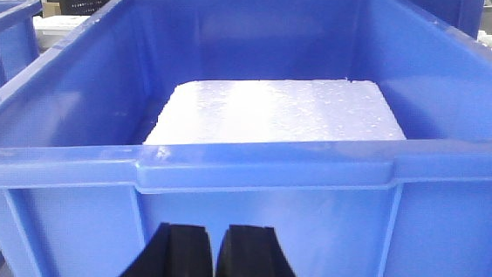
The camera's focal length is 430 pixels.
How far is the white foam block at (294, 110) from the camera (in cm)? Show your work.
Real span ≈ 23.7 cm
Edges: (162, 113), (389, 108)
Apparent span = sqrt((389 - 162)^2 + (113 - 108)^2) = 227 px
Depth = focal length * real span / apparent span = 430 * 23.7 / 227 = 44.9 cm
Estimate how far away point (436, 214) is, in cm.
23.7
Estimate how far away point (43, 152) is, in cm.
22.0
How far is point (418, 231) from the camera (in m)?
0.244
